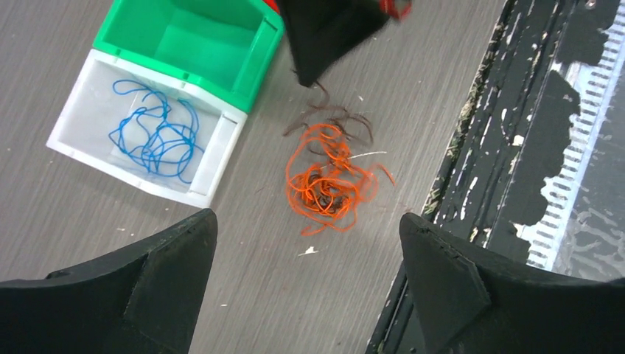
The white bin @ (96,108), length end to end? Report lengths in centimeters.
18.7 centimetres
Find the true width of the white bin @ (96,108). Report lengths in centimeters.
11.9 centimetres
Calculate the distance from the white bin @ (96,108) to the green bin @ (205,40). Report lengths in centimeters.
15.8 centimetres
